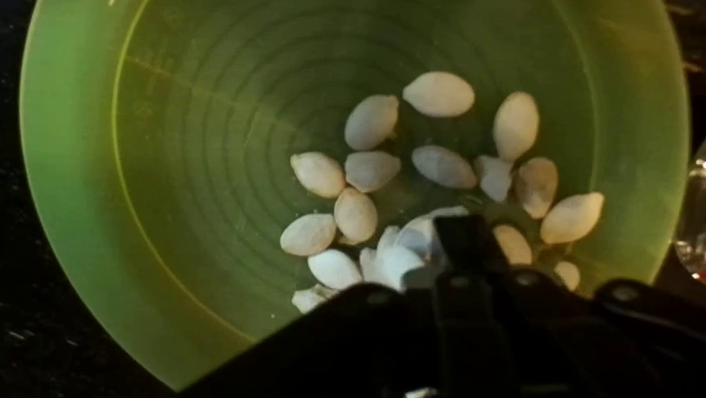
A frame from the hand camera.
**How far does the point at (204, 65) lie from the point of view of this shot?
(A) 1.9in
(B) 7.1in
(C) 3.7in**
(B)

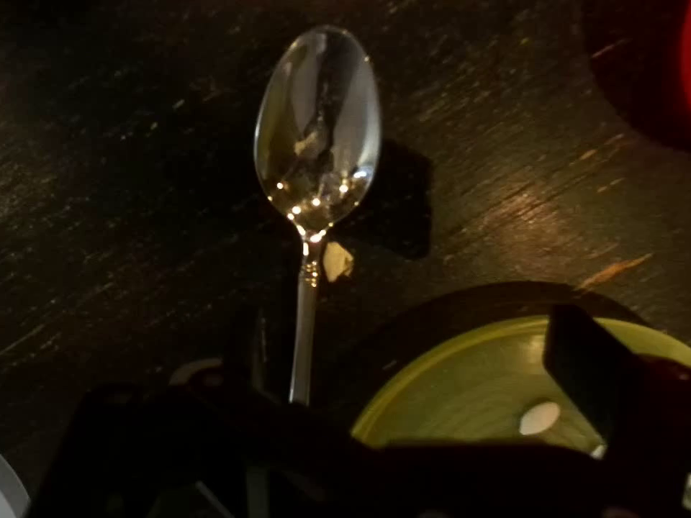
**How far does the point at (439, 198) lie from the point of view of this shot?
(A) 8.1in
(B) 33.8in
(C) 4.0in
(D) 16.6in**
(A)

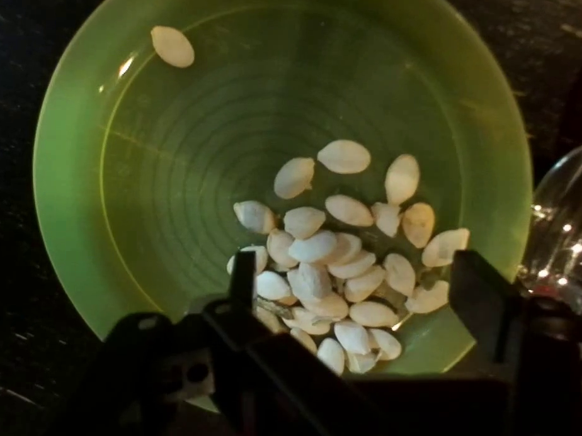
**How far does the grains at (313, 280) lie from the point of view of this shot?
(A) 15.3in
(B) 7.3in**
(B)

